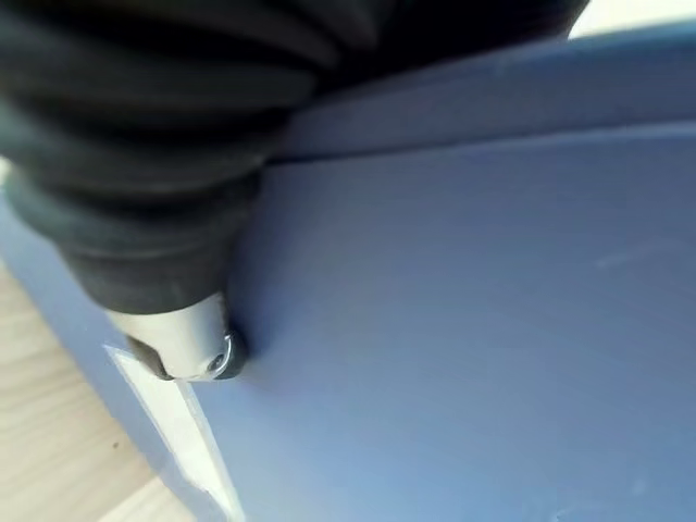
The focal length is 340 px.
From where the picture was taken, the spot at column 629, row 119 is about 46 millimetres away.
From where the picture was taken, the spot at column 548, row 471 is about 79 millimetres away.
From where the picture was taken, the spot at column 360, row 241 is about 77 millimetres away.
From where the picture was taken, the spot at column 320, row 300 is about 94 millimetres away.
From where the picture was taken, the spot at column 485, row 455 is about 87 millimetres away.
